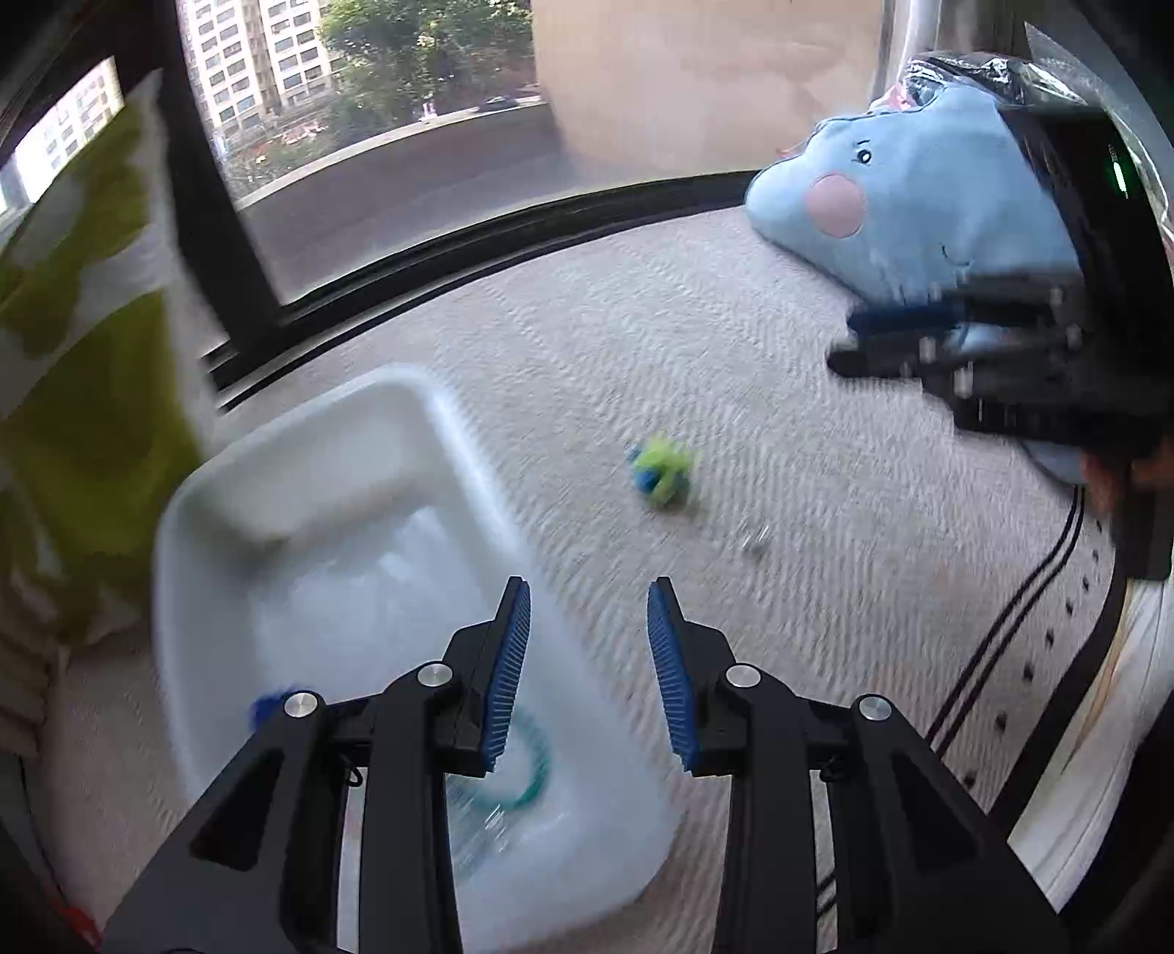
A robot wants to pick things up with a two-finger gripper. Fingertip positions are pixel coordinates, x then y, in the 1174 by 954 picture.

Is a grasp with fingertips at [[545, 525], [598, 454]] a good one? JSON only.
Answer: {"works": false, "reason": "misses"}

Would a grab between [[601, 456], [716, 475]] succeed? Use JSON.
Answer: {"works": true}

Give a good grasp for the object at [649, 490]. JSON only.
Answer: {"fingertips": [[614, 473], [699, 487]]}

